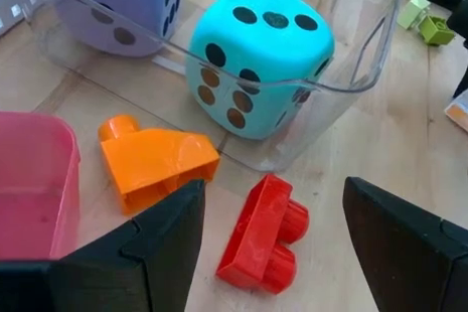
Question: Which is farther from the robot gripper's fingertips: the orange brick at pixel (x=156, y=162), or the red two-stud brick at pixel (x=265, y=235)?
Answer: orange brick

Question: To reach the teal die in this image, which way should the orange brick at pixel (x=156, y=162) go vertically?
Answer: up

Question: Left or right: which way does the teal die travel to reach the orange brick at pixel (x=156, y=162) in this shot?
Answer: left

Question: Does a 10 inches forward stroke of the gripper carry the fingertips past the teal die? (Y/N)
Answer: Y

